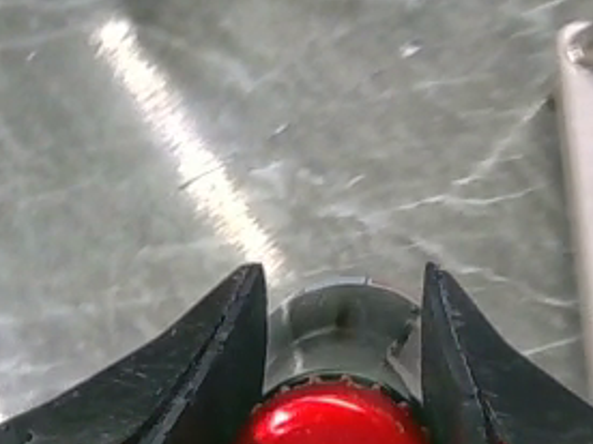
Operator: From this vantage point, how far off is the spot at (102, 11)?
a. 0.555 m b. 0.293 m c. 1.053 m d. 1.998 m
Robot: a
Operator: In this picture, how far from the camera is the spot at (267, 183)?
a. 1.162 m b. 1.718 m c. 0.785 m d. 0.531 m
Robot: d
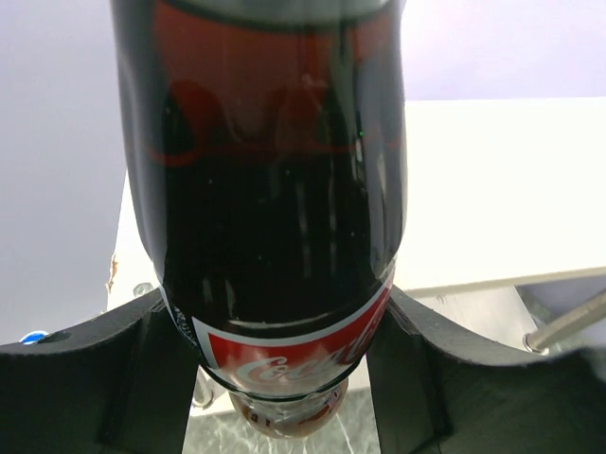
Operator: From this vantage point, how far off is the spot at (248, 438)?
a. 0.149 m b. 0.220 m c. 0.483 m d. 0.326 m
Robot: c
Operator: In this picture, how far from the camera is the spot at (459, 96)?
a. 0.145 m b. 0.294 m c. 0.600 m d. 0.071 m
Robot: c
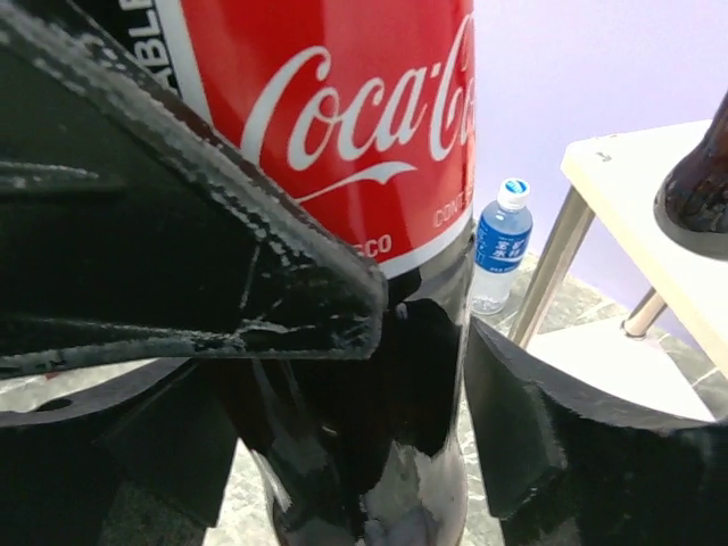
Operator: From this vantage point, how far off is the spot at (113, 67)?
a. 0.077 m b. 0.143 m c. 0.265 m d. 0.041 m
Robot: d
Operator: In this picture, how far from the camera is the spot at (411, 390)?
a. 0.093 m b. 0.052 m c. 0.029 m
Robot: a
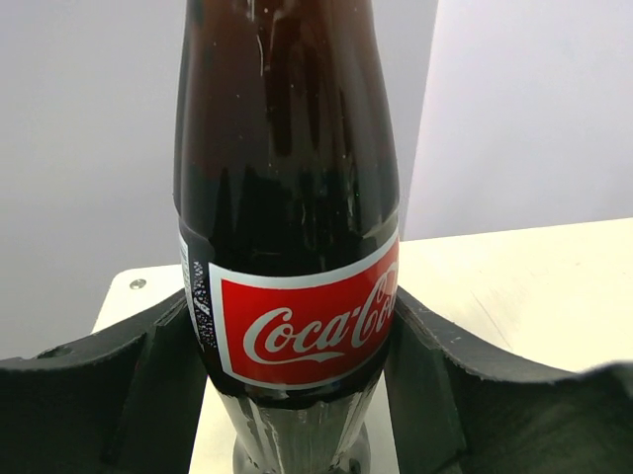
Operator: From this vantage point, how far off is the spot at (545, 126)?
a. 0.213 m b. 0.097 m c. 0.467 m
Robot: c
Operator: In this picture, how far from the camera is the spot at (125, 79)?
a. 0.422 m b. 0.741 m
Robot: a
